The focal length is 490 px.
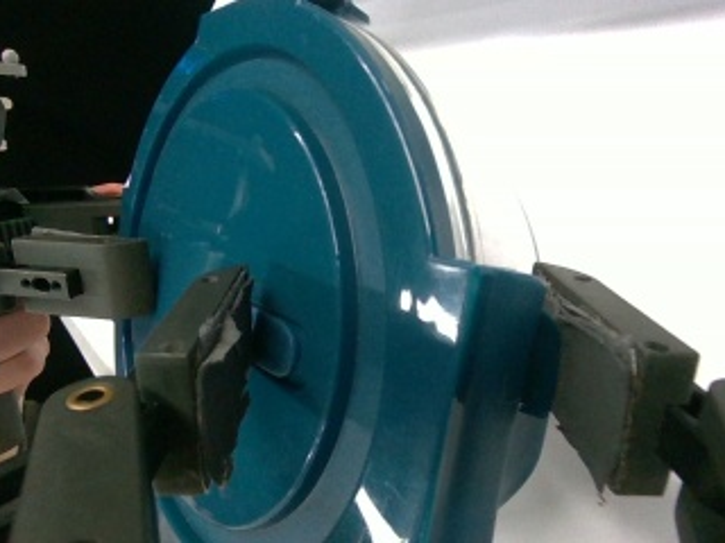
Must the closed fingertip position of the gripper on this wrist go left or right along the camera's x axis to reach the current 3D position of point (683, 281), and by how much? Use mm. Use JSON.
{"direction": "right", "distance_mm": 76}

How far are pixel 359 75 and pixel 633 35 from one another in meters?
0.125

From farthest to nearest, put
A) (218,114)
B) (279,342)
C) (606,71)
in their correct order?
(606,71)
(218,114)
(279,342)

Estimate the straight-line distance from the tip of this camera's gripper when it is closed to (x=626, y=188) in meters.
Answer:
0.083

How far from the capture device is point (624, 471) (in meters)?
0.066

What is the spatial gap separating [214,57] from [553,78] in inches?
4.66

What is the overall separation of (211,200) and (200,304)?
51 mm

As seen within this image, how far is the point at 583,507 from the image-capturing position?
0.126 m

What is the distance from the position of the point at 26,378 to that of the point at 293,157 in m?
0.196

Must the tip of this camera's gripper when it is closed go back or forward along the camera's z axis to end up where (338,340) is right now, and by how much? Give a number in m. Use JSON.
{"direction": "back", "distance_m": 0.033}

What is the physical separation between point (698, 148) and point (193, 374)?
141 millimetres

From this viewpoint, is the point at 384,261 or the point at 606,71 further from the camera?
the point at 606,71

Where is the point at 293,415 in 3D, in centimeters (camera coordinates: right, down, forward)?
(-1.3, 2.6, 8.9)

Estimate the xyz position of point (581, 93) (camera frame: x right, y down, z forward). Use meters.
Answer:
(0.072, -0.059, 0.164)

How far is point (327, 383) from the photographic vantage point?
3.20 inches

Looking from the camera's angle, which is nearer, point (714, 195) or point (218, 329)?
point (218, 329)

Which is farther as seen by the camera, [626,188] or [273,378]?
[626,188]

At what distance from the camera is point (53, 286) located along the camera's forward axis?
0.510ft

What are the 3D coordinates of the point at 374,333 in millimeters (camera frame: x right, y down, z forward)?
(2, 10, 76)

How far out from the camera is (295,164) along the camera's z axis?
9.0cm

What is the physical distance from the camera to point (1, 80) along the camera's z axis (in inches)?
7.80

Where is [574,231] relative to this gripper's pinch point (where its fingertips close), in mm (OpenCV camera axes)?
(58, -18, 38)

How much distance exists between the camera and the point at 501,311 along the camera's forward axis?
66 mm

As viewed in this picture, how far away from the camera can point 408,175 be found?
71 millimetres

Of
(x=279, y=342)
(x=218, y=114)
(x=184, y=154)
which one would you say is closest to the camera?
(x=279, y=342)

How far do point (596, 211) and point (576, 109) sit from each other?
38 millimetres

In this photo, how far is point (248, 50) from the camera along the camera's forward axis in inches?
4.03
